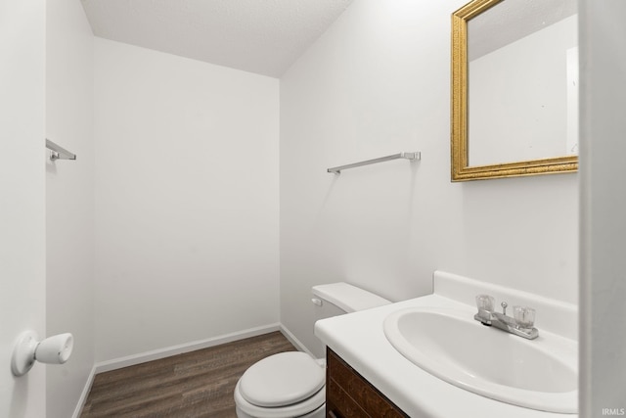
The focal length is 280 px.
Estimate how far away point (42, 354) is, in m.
0.478
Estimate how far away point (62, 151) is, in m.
1.193
